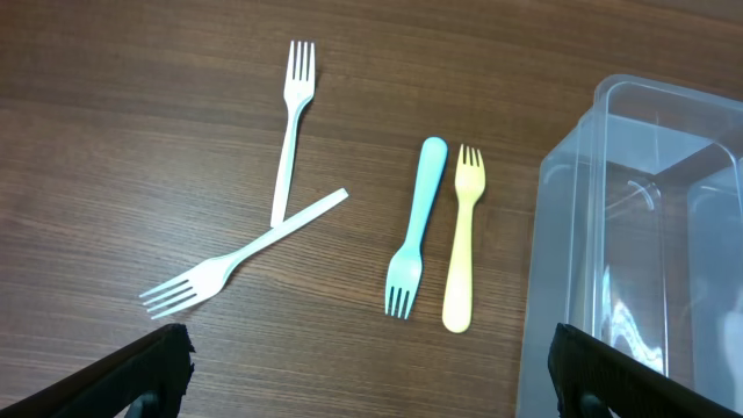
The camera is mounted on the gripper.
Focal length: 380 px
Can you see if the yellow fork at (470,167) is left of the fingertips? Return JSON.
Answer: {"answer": false}
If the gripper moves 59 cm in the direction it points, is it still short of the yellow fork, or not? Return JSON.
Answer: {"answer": false}
